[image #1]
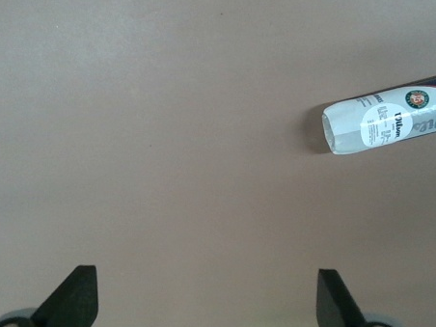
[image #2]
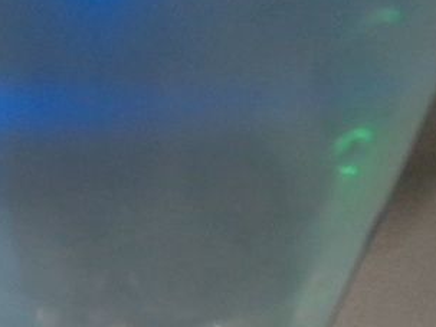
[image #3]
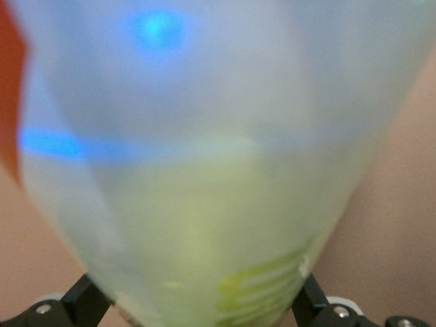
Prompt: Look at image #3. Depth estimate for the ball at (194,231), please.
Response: approx. 19.8 centimetres

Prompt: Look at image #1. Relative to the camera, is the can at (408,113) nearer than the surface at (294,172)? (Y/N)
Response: Y

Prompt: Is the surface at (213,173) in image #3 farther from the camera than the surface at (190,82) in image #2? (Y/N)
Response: Y

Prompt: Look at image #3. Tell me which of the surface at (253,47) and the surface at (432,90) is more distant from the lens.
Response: the surface at (432,90)

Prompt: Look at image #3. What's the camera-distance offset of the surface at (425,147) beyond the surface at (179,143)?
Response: approx. 6.6 centimetres

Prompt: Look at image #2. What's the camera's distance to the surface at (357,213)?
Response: approx. 14.4 centimetres

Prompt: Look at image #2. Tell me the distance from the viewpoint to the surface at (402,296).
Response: approx. 16.5 centimetres

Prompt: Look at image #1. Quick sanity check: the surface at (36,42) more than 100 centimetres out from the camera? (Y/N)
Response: N

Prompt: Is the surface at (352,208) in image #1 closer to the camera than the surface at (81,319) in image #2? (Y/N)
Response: N

